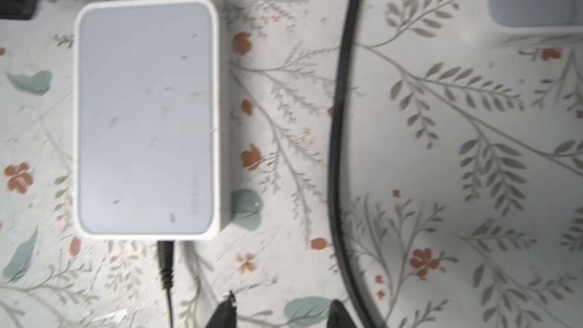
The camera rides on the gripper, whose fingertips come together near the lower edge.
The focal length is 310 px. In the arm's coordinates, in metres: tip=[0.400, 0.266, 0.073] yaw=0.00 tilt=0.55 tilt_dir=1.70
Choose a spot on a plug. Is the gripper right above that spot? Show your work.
Plug: at (165, 261)
Spot straight below the gripper: (287, 257)
Gap right in the picture ~ -0.058 m
Gap up in the picture ~ 0.001 m
Picture right, in the arm's axes = (cos(yaw), sin(yaw)) = (cos(0.00), sin(0.00)) = (1.000, 0.000)
Picture up, in the arm's axes = (-sin(yaw), cos(yaw)) = (0.000, 1.000)
Move = gap right * picture right + gap up * picture up = -0.058 * (1.000, 0.000) + 0.001 * (0.000, 1.000) = (-0.058, 0.001) m
Target = tip + move = (0.400, 0.266) + (-0.058, 0.001) = (0.342, 0.267) m
Length of the move = sqrt((-0.058)**2 + 0.001**2) = 0.058 m
Lined up (within 0.02 m)? 0.058 >= 0.02, so no
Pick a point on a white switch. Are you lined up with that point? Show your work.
White switch: at (146, 119)
Spot straight below the gripper: (287, 257)
Gap right in the picture ~ -0.063 m
Gap up in the picture ~ 0.063 m
Picture right, in the arm's axes = (cos(yaw), sin(yaw)) = (cos(0.00), sin(0.00)) = (1.000, 0.000)
Picture up, in the arm's axes = (-sin(yaw), cos(yaw)) = (0.000, 1.000)
Move = gap right * picture right + gap up * picture up = -0.063 * (1.000, 0.000) + 0.063 * (0.000, 1.000) = (-0.063, 0.063) m
Target = tip + move = (0.400, 0.266) + (-0.063, 0.063) = (0.337, 0.329) m
Length of the move = sqrt((-0.063)**2 + 0.063**2) = 0.089 m
Lined up (within 0.02 m)? 0.089 >= 0.02, so no
